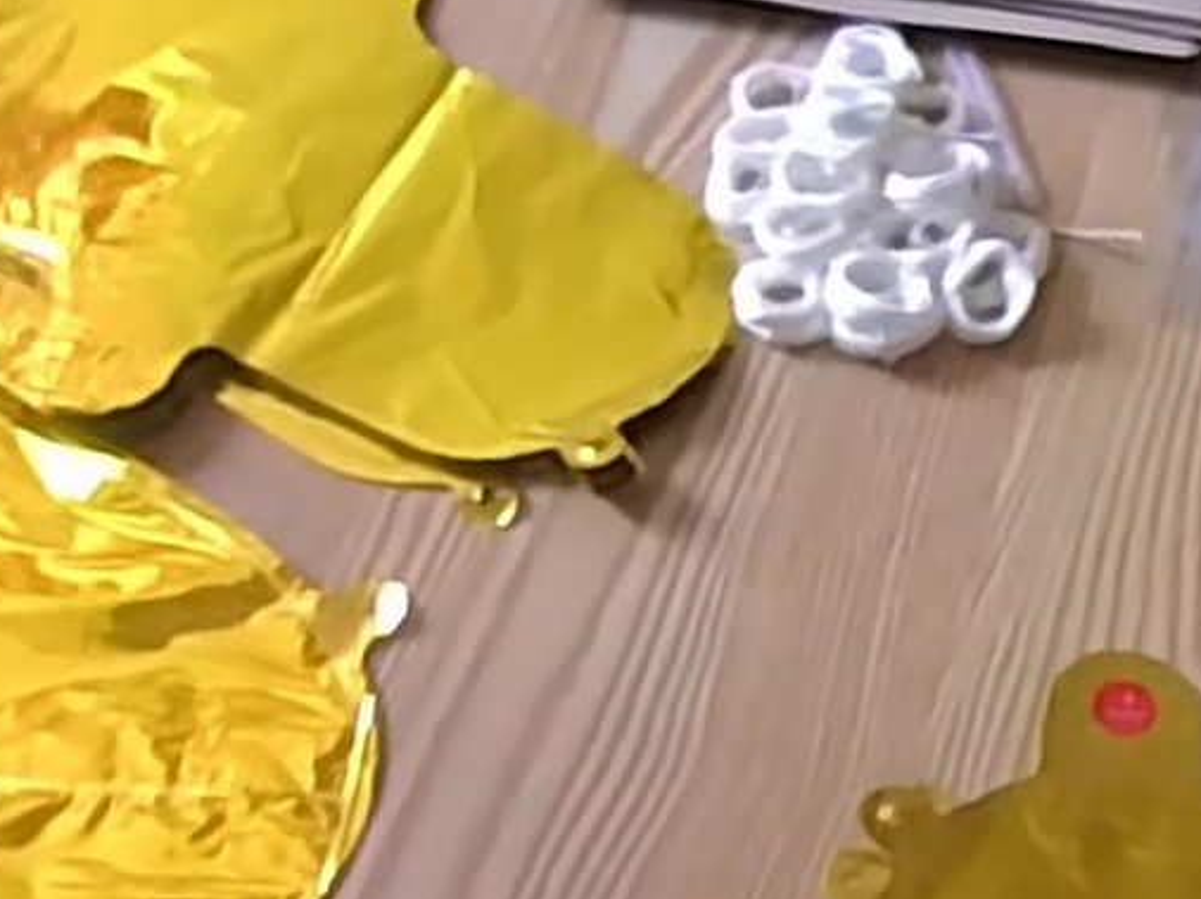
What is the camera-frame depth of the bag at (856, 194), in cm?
51.7
